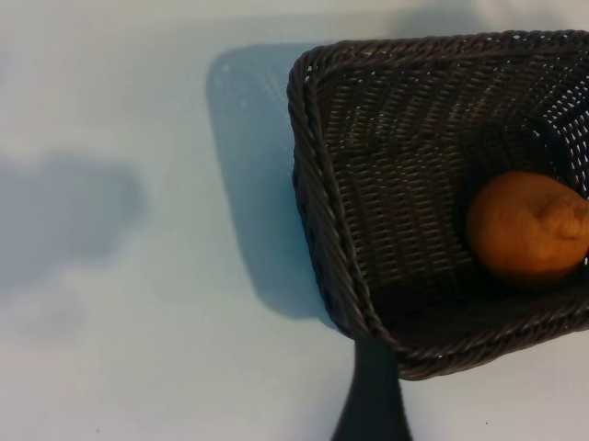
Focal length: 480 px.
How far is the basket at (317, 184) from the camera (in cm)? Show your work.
Actual span ≈ 22.2 cm
Edge pixels: (436, 38), (455, 371)
Span in the image = √((455 − 436)² + (371 − 38)²) = 334 px
Depth = focal length × actual span / span in the image = 480 × 22.2 / 334 = 31.9 cm
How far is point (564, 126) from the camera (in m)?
0.44
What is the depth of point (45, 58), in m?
0.35
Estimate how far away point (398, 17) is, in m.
0.46
